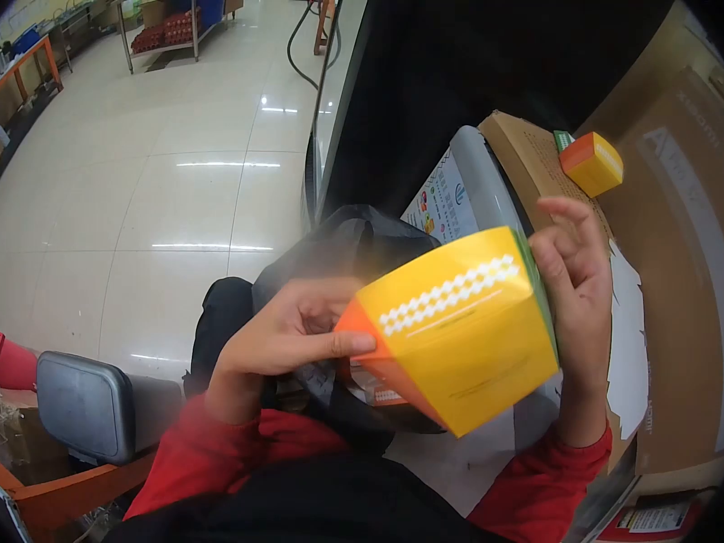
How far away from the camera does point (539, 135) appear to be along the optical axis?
434mm

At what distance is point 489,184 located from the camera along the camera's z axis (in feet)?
1.348

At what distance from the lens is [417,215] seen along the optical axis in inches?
25.31

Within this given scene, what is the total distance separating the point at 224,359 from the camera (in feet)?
0.649

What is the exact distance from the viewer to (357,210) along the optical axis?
556 mm

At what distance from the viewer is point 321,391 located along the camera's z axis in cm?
29.5

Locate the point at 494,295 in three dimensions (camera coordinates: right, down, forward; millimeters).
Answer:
(67, 12, 131)

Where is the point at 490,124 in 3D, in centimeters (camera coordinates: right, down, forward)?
(24.0, -26.8, 42.3)

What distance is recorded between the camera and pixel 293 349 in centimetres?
17.7

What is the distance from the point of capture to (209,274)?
102.0cm

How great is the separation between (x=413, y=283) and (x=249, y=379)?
6.45 inches

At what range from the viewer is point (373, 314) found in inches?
6.84

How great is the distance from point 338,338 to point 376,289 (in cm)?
4.0

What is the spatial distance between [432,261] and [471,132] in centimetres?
42.2

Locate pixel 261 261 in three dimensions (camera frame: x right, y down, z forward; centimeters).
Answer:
(-41.5, -4.3, 111.2)
